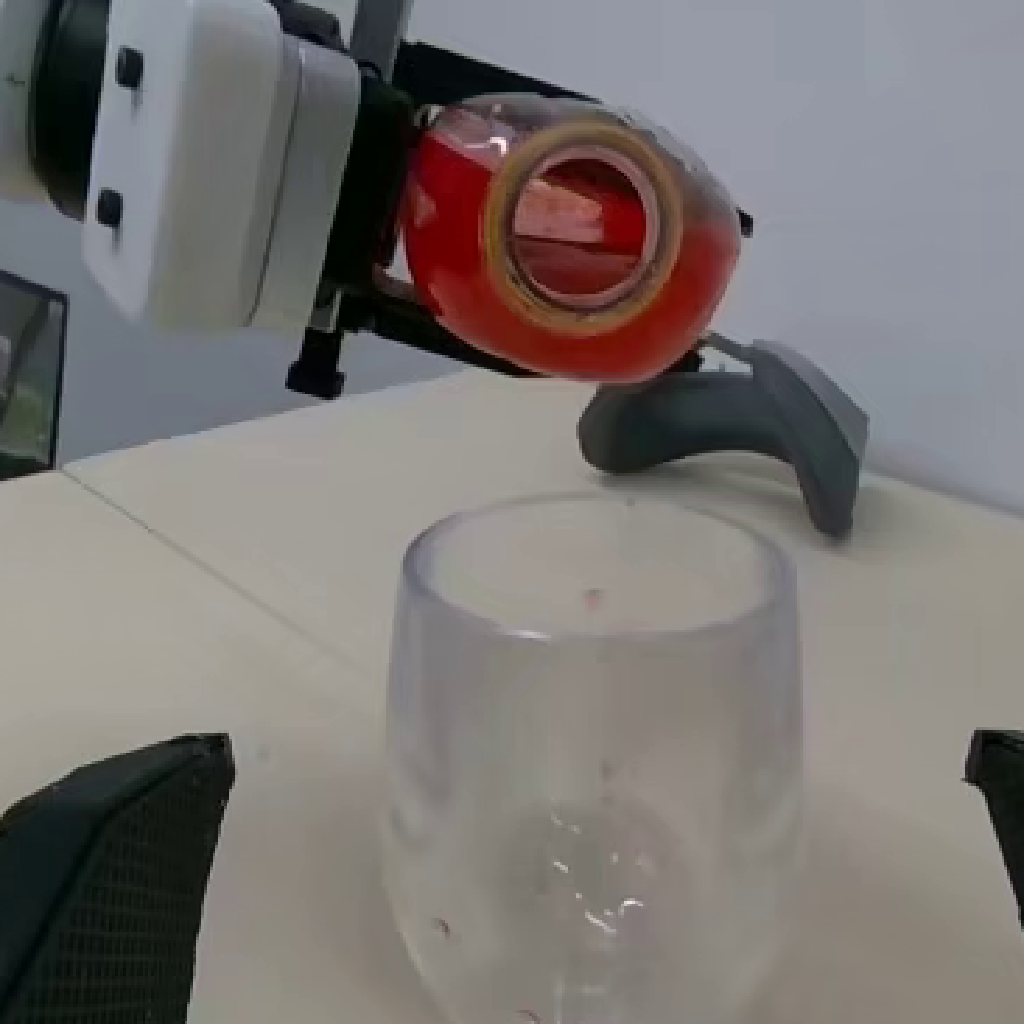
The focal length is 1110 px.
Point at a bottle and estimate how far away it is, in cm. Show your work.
Pixel: (572, 242)
Opposite edges: (410, 185), (726, 290)
Size in pixels = sqrt((726 - 410)**2 + (290 - 185)**2) = 333 px
Actual size ~ 5.6 cm
Depth = focal length * actual size / size in pixels = 1110 * 5.6 / 333 = 18.7 cm
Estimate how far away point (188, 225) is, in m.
0.18
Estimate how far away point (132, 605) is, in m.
0.51
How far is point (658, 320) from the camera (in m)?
0.18
